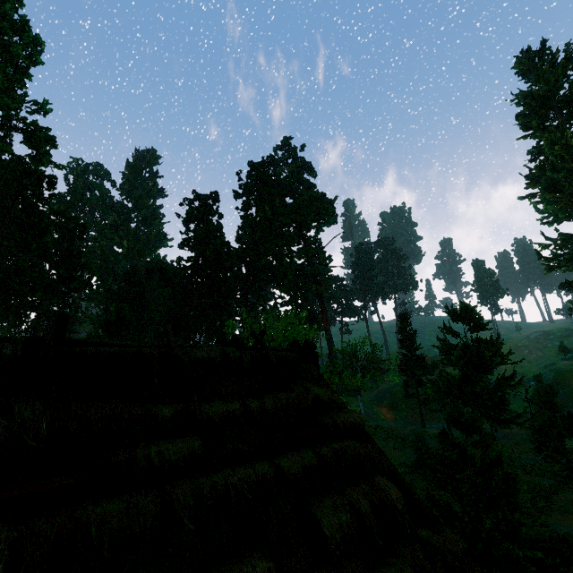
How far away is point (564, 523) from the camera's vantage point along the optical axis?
46.4 ft

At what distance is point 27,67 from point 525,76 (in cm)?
9030

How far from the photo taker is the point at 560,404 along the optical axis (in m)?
37.9

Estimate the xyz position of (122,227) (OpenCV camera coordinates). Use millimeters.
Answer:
(-37811, -13497, 65938)

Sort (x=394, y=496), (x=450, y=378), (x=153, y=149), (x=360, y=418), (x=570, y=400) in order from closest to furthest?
(x=394, y=496) < (x=360, y=418) < (x=450, y=378) < (x=570, y=400) < (x=153, y=149)

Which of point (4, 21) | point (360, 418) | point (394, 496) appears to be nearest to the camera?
point (394, 496)

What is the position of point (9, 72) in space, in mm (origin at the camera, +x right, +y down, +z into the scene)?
(-27701, -21436, 28641)

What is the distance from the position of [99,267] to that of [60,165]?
1475 inches

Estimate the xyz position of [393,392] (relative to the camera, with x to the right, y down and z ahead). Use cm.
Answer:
(1755, 1740, 4700)

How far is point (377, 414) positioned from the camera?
43781 millimetres

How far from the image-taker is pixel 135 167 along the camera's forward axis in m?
74.0

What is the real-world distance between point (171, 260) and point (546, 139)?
86346 mm

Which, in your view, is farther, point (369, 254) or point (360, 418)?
point (369, 254)

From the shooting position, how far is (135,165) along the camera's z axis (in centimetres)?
7325

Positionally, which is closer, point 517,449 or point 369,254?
point 517,449

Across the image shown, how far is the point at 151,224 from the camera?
7319 cm

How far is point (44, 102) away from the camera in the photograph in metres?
27.5

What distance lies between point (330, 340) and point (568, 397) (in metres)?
33.8

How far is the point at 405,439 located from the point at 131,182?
7699 centimetres

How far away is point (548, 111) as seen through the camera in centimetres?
5900

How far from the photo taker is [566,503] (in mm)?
16344

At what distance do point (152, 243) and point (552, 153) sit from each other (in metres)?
84.9
